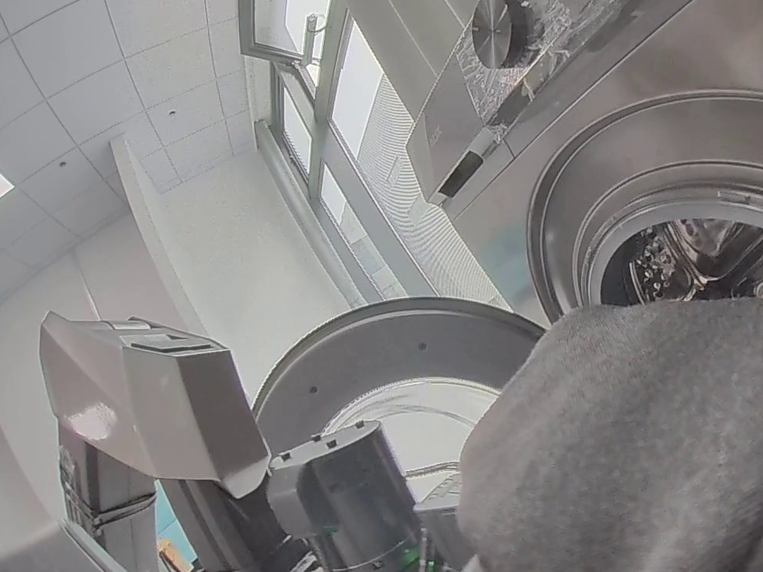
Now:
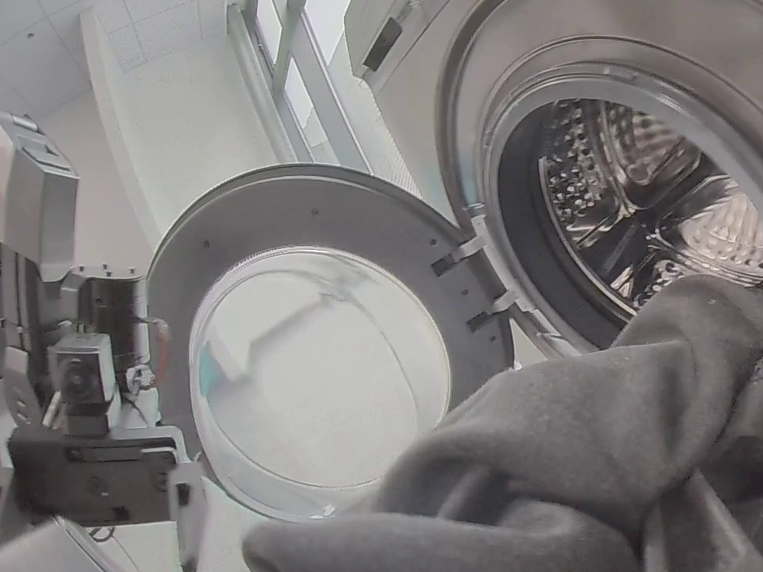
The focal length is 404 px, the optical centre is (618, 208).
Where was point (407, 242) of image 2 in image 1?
[513, 359]
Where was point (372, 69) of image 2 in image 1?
[448, 196]
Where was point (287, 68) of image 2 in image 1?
[321, 175]
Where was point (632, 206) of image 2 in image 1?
[706, 278]
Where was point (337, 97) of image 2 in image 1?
[372, 192]
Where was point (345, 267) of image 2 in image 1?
[458, 393]
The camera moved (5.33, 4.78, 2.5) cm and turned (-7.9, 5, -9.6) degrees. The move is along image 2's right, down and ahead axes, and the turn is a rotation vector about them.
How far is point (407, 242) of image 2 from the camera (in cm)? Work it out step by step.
Match in image 1: (513, 359)
Lens distortion: too large to triangulate
Estimated depth: about 39.7 cm
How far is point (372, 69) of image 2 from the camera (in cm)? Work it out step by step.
Match in image 1: (448, 196)
Lens distortion: too large to triangulate
Estimated depth: about 41.5 cm
